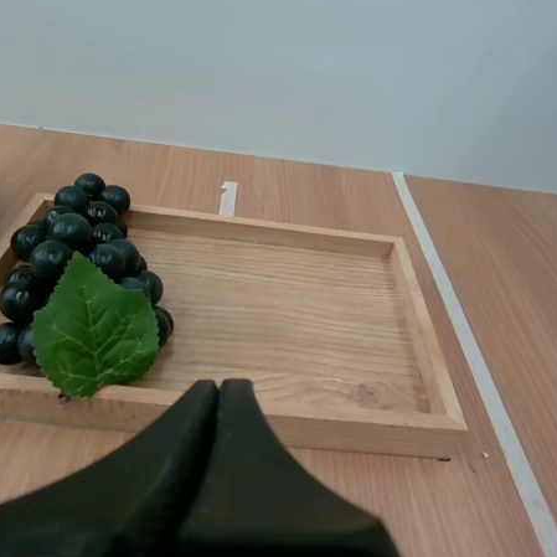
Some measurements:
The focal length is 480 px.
Determine whether the green leaf located at [96, 328] is narrower than 20 millimetres.
No.
Estimate how far from the lens the tray located at [288, 308] is. (Unit: mm) No need to be exact.
Approximately 297 millimetres.
